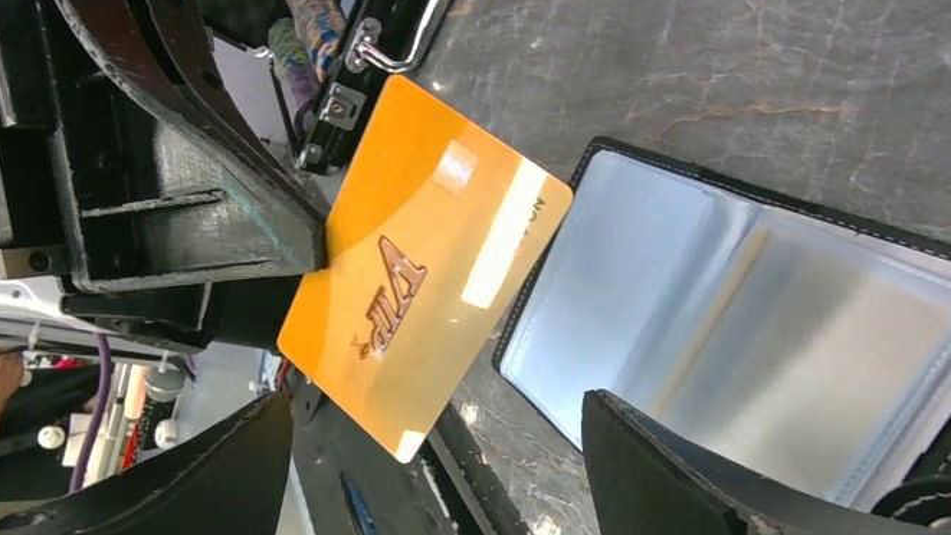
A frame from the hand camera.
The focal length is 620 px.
The along-axis distance from the fingertips to the orange credit card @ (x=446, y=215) works out to 3.1 cm.
The lateral offset of the orange credit card from the gripper fingertips is 0.2 cm to the right.
